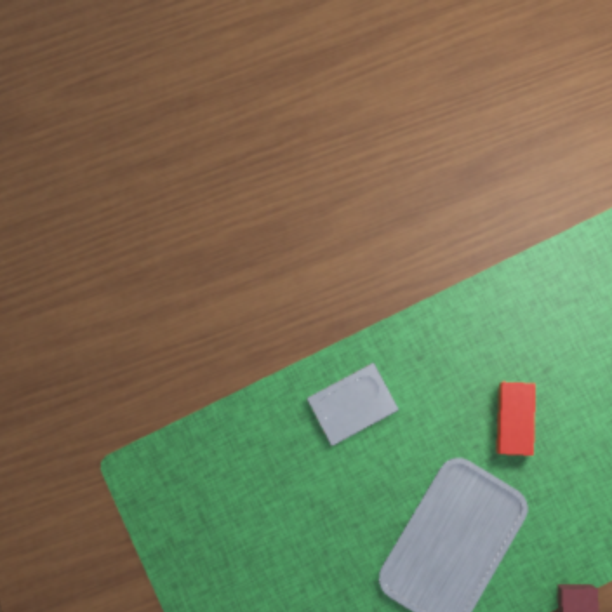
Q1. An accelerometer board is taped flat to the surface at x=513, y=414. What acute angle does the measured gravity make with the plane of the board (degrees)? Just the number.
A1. 90

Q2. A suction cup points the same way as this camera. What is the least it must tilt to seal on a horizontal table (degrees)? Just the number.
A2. 9

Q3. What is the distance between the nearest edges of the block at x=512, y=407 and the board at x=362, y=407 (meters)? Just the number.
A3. 0.093

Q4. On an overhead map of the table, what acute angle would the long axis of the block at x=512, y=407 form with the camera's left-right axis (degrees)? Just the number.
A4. 87

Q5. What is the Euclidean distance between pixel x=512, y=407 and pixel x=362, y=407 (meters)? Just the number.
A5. 0.139

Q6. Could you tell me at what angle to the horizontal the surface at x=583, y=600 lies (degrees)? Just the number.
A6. 0

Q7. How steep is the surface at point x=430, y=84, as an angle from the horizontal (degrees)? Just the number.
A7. 0

